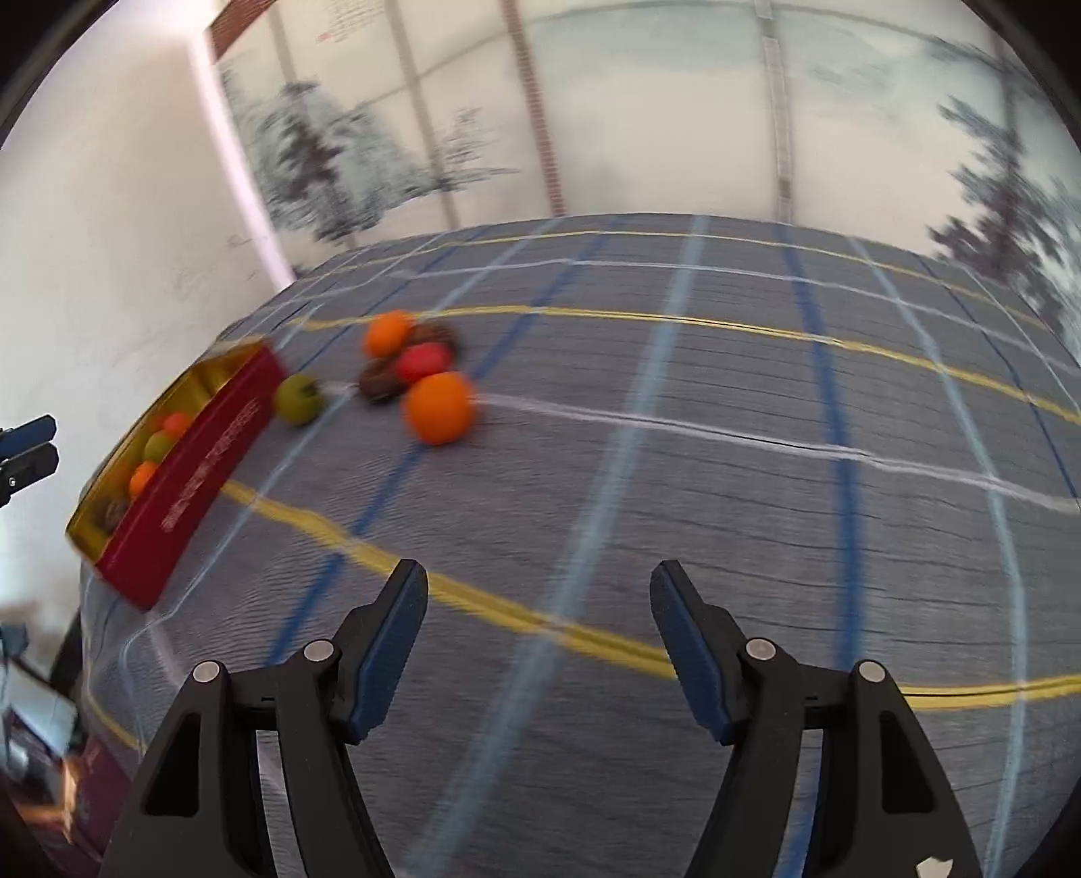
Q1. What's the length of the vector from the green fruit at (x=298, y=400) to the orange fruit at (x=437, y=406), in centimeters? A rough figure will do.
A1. Just about 12 cm.

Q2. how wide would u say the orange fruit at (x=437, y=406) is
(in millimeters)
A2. Probably around 37 mm.

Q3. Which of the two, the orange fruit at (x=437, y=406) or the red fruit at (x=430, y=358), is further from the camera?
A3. The red fruit is the farther one.

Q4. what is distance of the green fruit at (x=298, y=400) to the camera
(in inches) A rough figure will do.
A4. About 10 in from the camera.

